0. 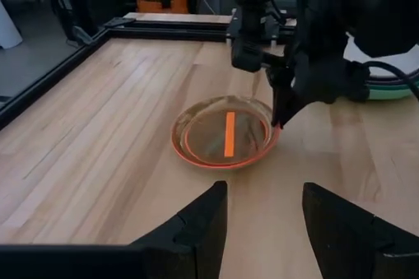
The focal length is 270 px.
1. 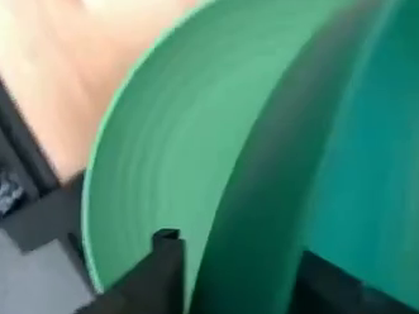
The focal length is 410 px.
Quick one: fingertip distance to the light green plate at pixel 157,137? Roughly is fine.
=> It measures 0.12m.
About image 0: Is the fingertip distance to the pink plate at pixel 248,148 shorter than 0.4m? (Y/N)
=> Y.
